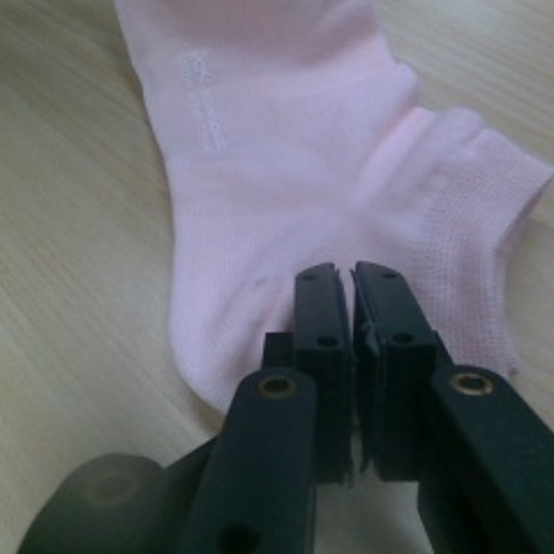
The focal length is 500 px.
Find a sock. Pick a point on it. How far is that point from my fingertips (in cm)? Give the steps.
Where the fingertips would meet: at (341, 305), depth ≈ 11.2 cm
Sock: at (322, 174), depth ≈ 12.8 cm
Ahead = object depth - fingertip depth = 12.8 - 11.2 = 1.6 cm
Right of the fingertips ≈ -0.4 cm
Down from the fingertips ≈ -3.3 cm
Distance = √(ahead² + right² + down²) = √(1.6² + (-0.4)² + (-3.3)²) = 3.7 cm
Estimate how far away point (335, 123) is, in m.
0.142
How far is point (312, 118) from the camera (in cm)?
14.5
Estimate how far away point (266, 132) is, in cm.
14.2
